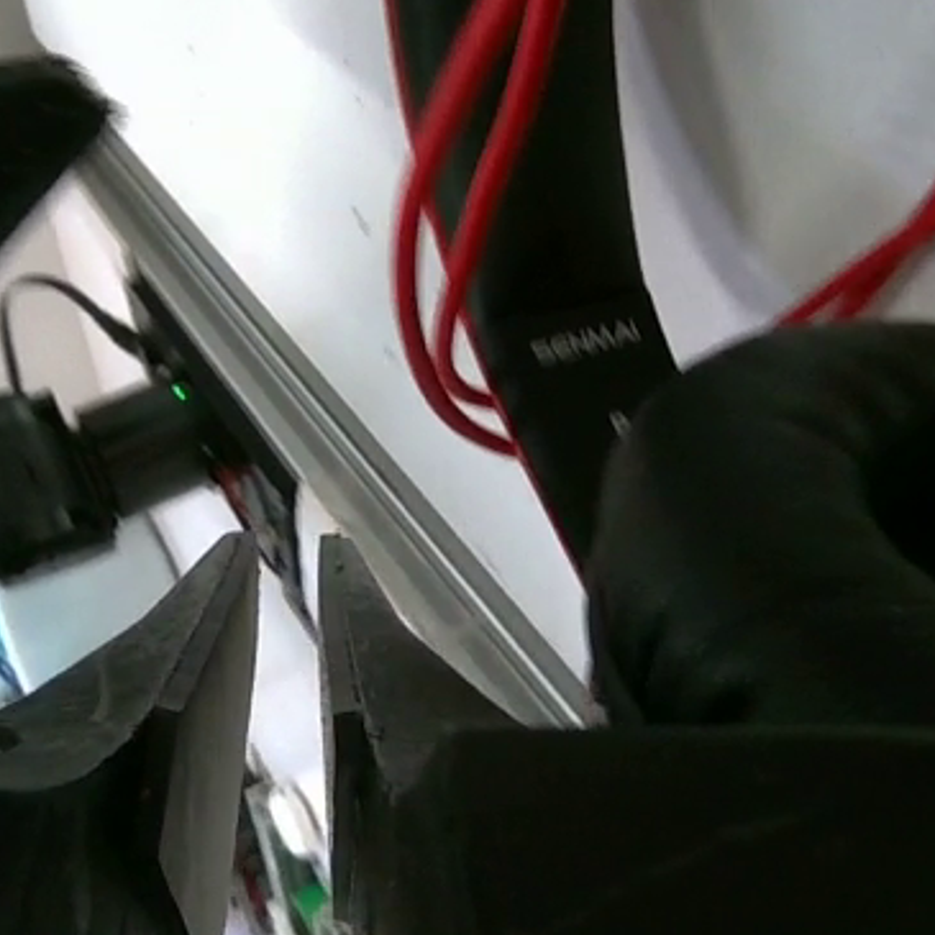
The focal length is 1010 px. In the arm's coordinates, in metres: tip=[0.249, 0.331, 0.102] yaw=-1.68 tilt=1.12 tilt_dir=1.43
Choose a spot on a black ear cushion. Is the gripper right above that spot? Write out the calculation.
Black ear cushion: pixel (856, 513)
Where the gripper would land: (733, 378)
Gap right in the picture ≈ 0.054 m
Gap up in the picture ≈ 0.059 m (measured parallel to the ground, though from here the point appears below the landing spot)
Picture right, in the arm's axes = (cos(yaw), sin(yaw)) = (cos(-1.68), sin(-1.68)) = (-0.109, -0.994)
Picture up, in the arm's axes = (-sin(yaw), cos(yaw)) = (0.994, -0.109)
Move = gap right * picture right + gap up * picture up = 0.054 * (-0.109, -0.994) + 0.059 * (0.994, -0.109) = (0.053, -0.060) m
Target = tip + move = (0.249, 0.331) + (0.053, -0.060) = (0.302, 0.271) m
Distance to move = sqrt(0.053^2 + (-0.060)^2) = 0.080 m
Lined up (within 0.02 m)? 0.080 >= 0.02, so no
